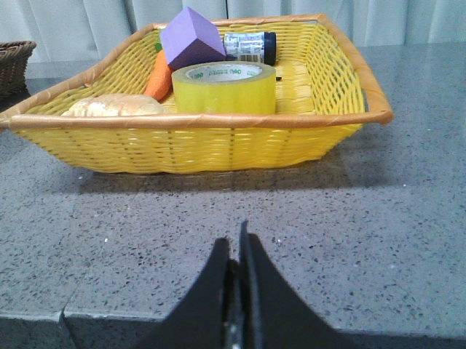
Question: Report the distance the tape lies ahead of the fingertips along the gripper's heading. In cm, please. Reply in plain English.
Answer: Approx. 24.4 cm.

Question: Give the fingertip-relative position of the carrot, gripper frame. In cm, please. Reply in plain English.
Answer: 10.1 cm left, 1.7 cm up and 38.6 cm forward in the hand's frame.

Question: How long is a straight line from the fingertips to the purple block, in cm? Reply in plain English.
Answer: 40.2 cm in a straight line.

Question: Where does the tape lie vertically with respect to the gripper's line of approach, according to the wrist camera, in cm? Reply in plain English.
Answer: Moving 2.2 cm up aligns it.

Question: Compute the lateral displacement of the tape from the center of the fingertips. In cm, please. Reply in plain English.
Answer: Close to 1.1 cm left.

